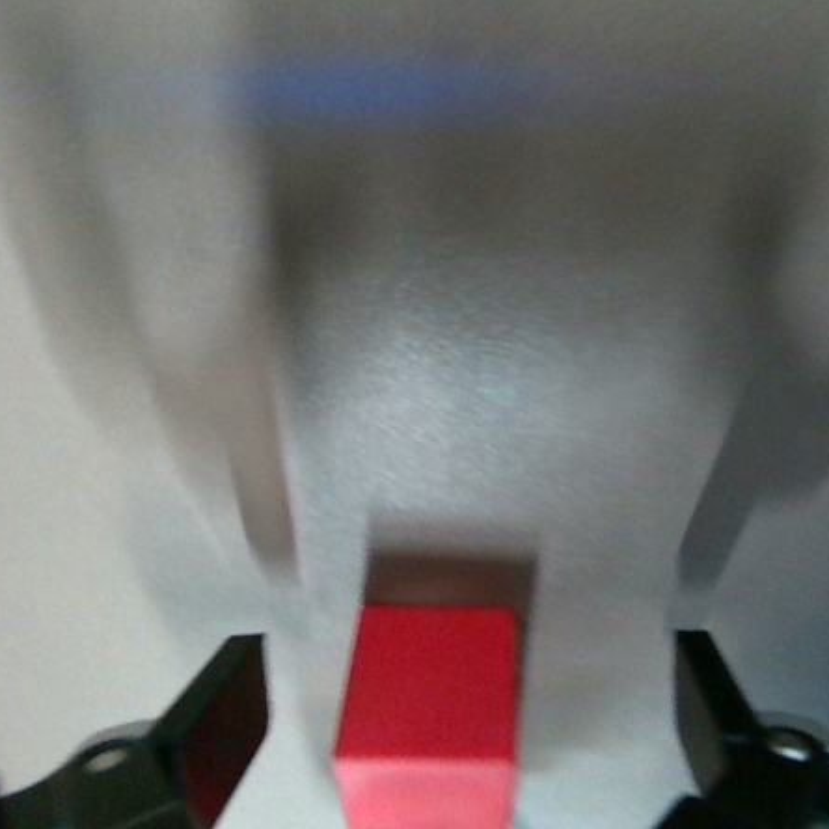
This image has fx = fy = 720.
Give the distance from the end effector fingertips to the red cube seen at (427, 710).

2.1 centimetres

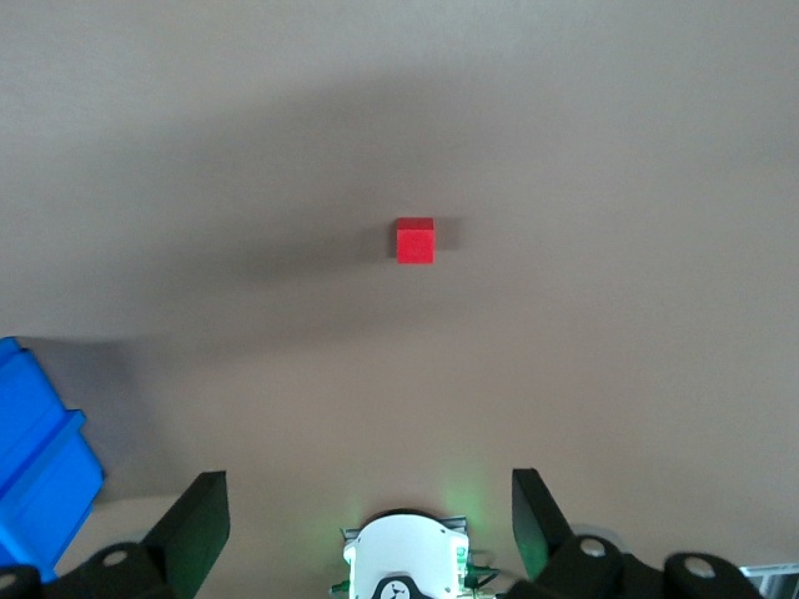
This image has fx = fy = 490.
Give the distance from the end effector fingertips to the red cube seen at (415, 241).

31.9 centimetres

